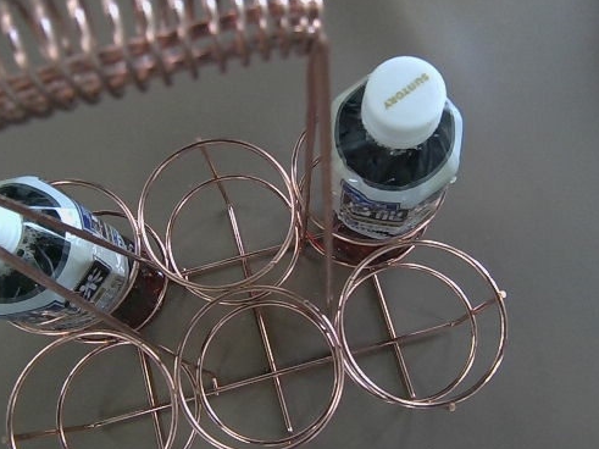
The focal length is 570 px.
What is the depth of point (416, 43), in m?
0.45
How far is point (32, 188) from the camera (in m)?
0.24
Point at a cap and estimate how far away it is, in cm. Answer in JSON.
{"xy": [405, 94], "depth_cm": 21.4}
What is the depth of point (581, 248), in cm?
40.5
